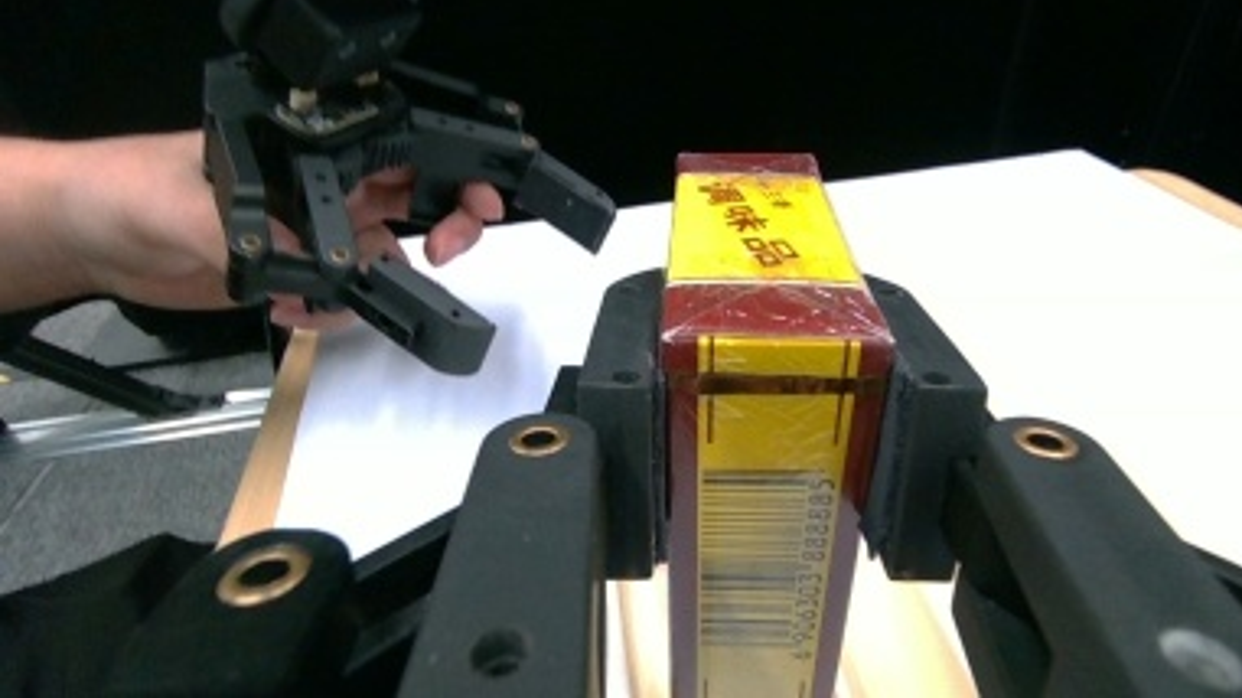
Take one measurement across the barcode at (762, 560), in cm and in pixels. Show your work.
Real size ≈ 1.7 cm
Edges: (701, 558), (825, 564)
Apparent size = √((825 - 701)² + (564 - 558)²) = 124 px
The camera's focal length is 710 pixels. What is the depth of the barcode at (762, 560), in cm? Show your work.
Distance from the camera = focal length · real size / apparent size = 710 · 1.7 / 124 = 9.7 cm
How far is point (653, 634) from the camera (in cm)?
20.9
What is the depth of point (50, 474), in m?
1.204
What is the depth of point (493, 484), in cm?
6.5
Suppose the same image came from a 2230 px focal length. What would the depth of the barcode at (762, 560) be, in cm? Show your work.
Distance from the camera = focal length · real size / apparent size = 2230 · 1.7 / 124 = 30.6 cm
